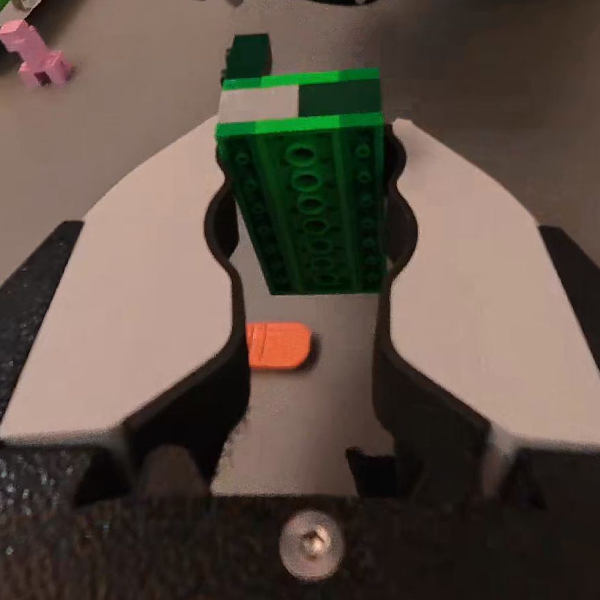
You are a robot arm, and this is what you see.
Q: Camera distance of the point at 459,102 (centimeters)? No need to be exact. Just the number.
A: 23
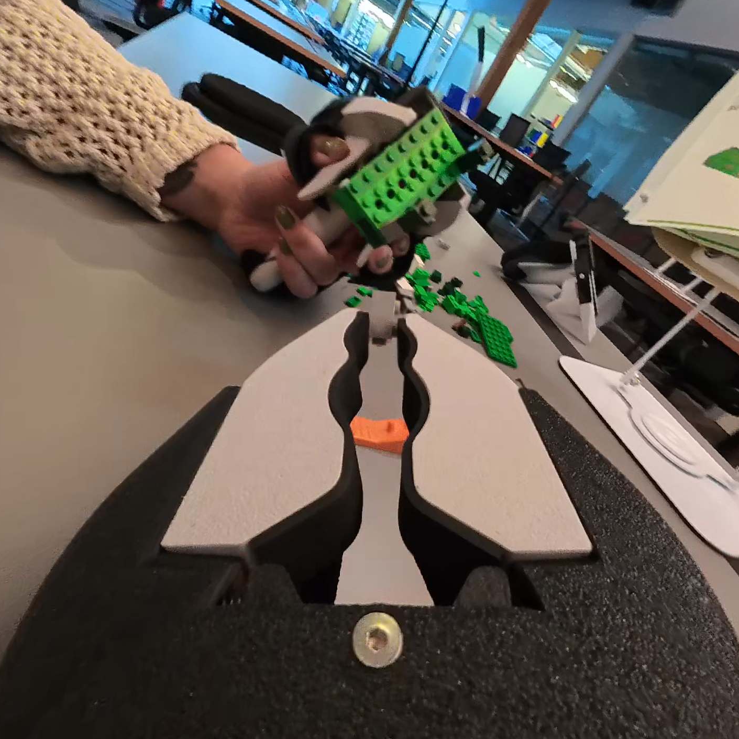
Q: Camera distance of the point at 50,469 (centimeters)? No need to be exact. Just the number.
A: 15
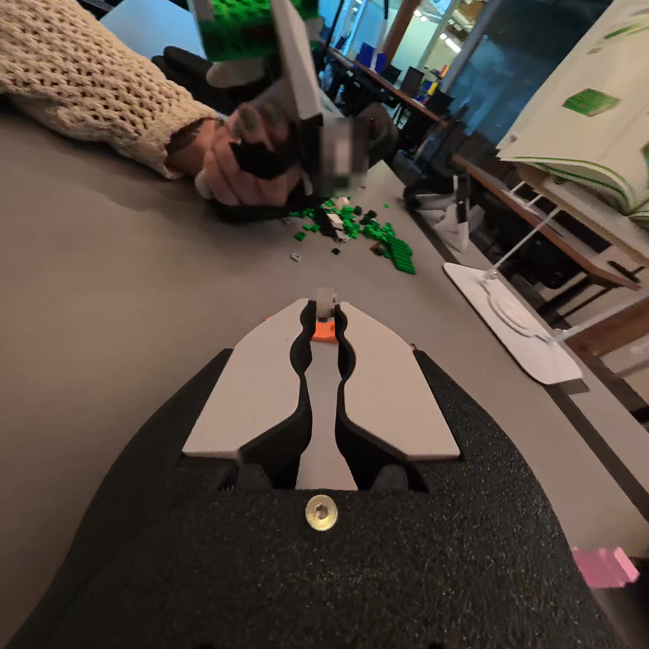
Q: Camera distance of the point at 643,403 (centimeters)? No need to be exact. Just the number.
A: 254
